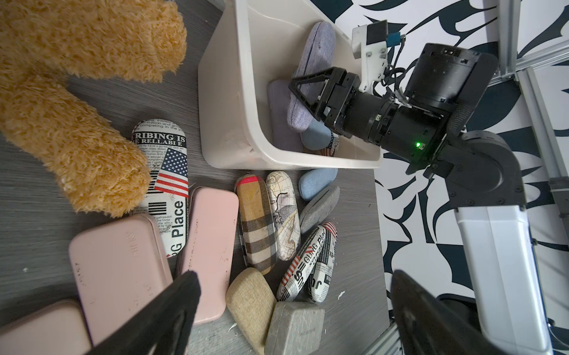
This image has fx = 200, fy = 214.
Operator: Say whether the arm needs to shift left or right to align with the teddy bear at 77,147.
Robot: left
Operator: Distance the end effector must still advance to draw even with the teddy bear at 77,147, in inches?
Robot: approximately 4.0 inches
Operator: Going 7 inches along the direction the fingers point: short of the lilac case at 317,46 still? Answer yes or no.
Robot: yes
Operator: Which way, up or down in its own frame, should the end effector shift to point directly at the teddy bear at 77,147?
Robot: up
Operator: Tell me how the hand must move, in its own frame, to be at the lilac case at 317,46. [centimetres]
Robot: 4.2 centimetres to the right, 11.0 centimetres up and 28.6 centimetres forward
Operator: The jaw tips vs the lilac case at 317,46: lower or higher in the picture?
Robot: lower
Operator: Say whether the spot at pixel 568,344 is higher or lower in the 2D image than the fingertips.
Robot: lower
